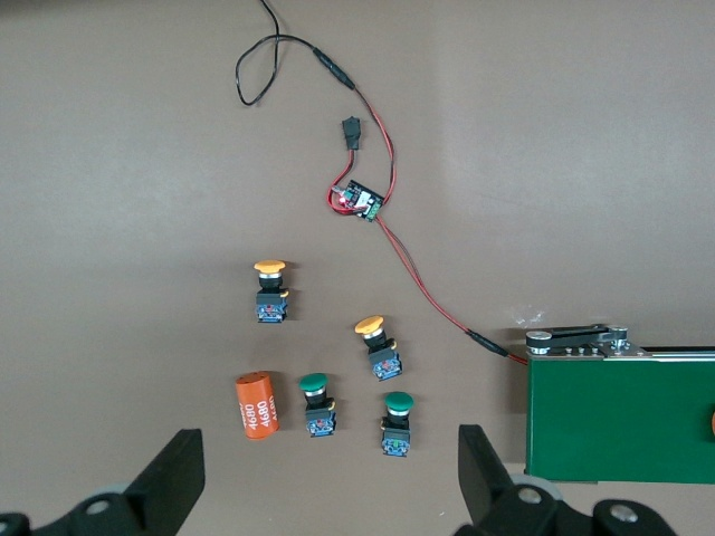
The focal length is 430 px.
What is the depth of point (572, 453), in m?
0.504
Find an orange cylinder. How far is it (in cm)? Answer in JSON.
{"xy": [254, 390], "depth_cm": 56.6}
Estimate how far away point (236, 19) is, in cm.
53.5
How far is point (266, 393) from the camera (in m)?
0.574
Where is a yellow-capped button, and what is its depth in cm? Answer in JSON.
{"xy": [371, 324], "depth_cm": 55.0}
